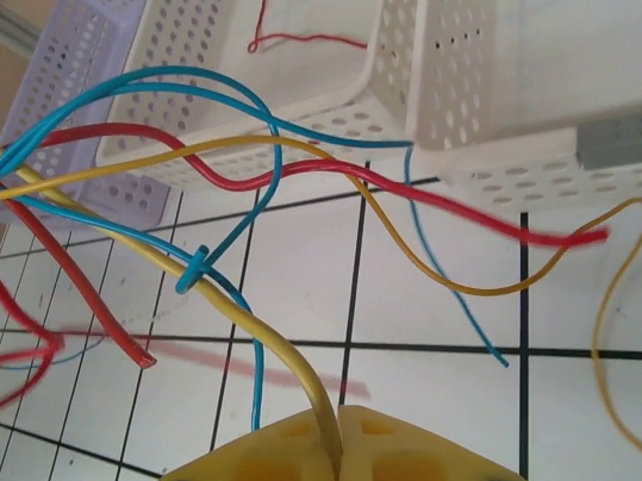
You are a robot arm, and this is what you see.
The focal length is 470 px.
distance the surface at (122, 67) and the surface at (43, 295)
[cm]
The distance is about 30.7 centimeters.
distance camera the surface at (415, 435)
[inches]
It's roughly 3.0 inches from the lens.
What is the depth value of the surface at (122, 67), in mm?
Roughly 621 millimeters from the viewpoint.
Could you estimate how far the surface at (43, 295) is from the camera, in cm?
About 53.7 centimeters.
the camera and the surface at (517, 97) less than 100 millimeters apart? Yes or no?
no
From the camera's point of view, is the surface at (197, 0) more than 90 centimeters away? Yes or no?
no
